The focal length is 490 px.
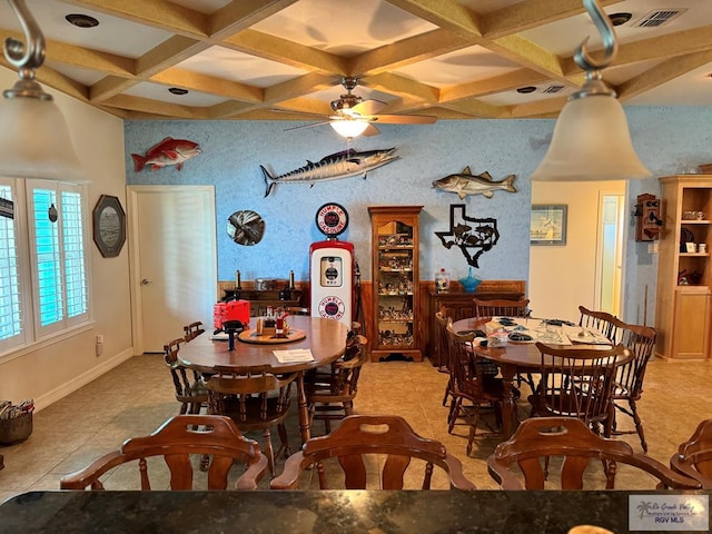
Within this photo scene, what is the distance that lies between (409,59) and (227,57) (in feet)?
4.69

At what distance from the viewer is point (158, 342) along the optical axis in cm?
595

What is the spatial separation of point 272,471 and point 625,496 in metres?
1.88

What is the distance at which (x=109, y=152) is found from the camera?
210 inches

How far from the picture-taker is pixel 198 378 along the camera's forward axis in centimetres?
356

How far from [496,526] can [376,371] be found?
160 inches

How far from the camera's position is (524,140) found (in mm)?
5688

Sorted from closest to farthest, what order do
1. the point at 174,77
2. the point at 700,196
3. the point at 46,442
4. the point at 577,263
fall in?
the point at 46,442
the point at 174,77
the point at 700,196
the point at 577,263

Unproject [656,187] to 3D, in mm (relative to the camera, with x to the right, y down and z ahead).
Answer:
(3391, -896, 5570)

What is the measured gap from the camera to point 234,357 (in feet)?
9.87

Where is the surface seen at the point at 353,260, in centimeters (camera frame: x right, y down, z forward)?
(-3, -7, 553)

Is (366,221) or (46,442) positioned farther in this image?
(366,221)

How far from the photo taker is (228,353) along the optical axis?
10.2 feet

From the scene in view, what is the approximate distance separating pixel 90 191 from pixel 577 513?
16.7ft

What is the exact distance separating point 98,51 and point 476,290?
429 centimetres

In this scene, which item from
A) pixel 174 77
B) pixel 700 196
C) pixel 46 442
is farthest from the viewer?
pixel 700 196

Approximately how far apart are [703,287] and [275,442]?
4.84m

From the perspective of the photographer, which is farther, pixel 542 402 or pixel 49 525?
pixel 542 402

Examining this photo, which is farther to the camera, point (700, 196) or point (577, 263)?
point (577, 263)

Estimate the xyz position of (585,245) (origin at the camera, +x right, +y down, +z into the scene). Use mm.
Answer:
(3180, -300, 6844)

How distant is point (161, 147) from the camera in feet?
18.5

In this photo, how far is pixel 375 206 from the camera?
5.59 m

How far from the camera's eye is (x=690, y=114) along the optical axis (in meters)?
5.46
